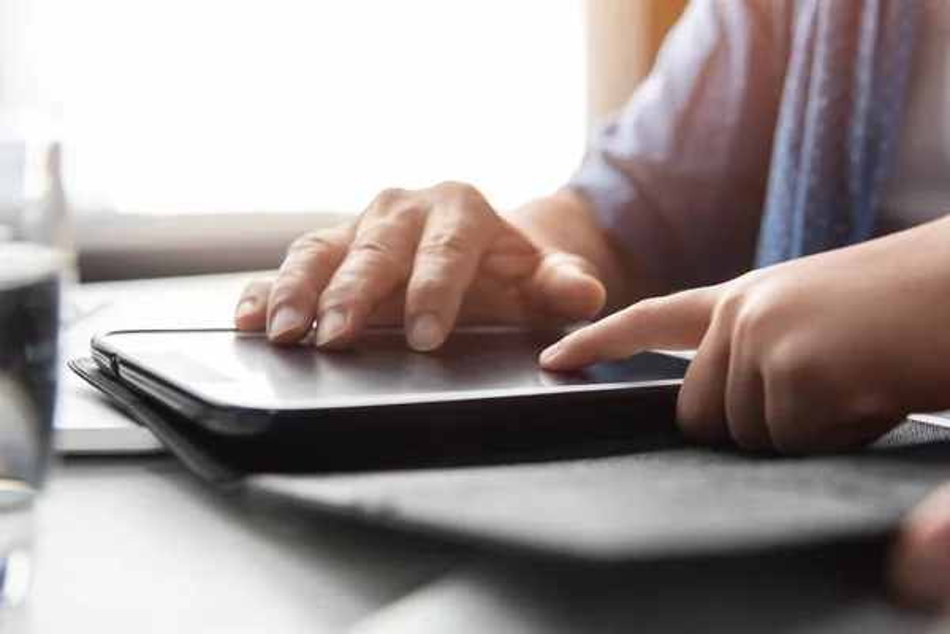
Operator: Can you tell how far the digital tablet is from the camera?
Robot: 0.557 m
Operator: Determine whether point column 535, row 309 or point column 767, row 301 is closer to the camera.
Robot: Point column 767, row 301
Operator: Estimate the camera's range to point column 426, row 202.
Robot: 0.799 m
